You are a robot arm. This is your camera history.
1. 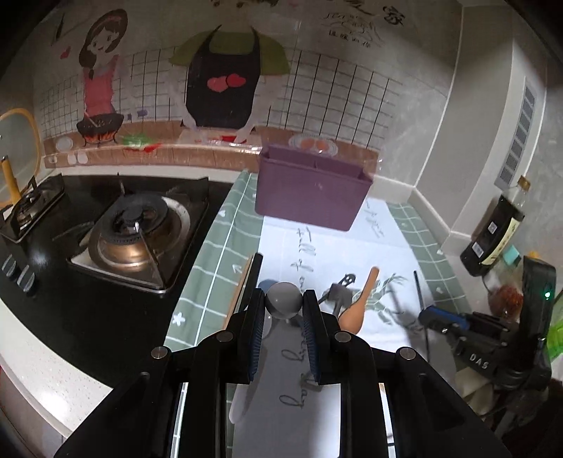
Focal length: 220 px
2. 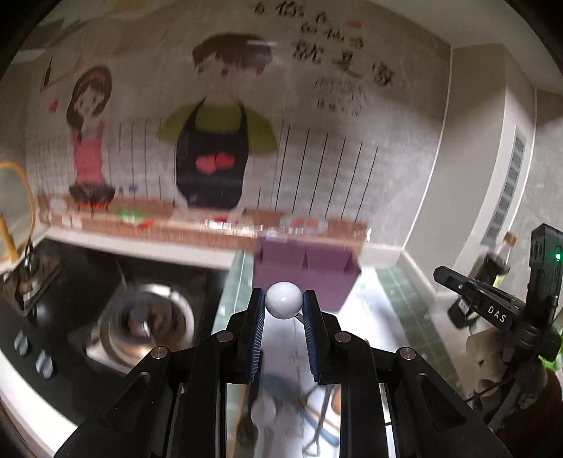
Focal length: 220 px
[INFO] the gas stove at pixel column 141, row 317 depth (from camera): 27.5 centimetres
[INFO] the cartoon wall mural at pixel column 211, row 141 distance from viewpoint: 40.9 centimetres
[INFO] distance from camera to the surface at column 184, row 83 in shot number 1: 36.1 centimetres
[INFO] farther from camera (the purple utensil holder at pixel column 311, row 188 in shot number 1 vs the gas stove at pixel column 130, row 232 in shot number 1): the purple utensil holder
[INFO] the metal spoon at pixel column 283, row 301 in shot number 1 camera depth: 11.4 centimetres
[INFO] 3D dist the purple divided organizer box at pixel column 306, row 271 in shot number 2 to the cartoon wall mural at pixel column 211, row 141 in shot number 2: 32.6 centimetres
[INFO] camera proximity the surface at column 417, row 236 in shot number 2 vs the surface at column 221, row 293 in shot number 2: the surface at column 221, row 293 in shot number 2
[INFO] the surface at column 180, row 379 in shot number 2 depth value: 6.1 centimetres
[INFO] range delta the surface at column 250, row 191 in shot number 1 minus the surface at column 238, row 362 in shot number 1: 35.7 centimetres
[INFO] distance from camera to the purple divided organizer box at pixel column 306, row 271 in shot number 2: 35.4 centimetres
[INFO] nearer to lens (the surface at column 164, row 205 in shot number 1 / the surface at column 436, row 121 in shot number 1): the surface at column 164, row 205 in shot number 1
